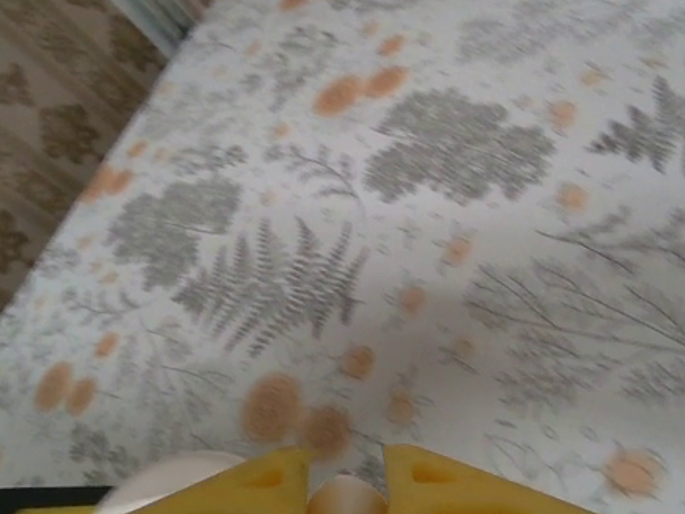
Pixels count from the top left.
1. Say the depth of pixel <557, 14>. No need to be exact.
It's 38 cm away.
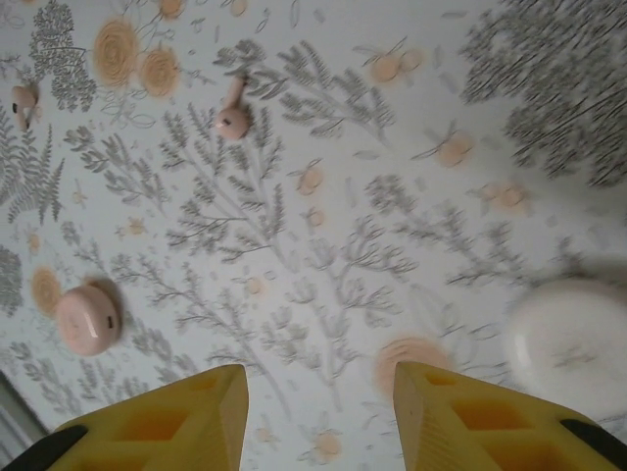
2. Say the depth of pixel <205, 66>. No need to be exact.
It's 21 cm away.
